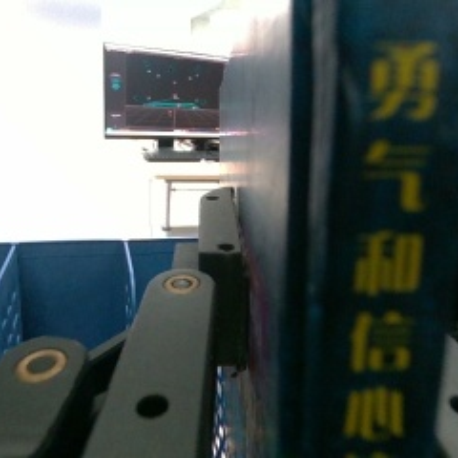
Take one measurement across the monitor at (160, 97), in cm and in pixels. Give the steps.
Physical span ≈ 35.1 cm
Opposite edges: (156, 138), (165, 50)
Span in the image = √((165 − 156)² + (138 − 50)²) = 88 px
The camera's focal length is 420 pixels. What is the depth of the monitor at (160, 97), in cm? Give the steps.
Depth = focal length × physical span / span in the image = 420 × 35.1 / 88 = 167.5 cm
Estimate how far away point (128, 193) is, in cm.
176.1
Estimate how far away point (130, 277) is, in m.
0.287
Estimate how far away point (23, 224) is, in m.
1.543
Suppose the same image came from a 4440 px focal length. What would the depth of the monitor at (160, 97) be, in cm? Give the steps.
Depth = focal length × physical span / span in the image = 4440 × 35.1 / 88 = 1771.0 cm
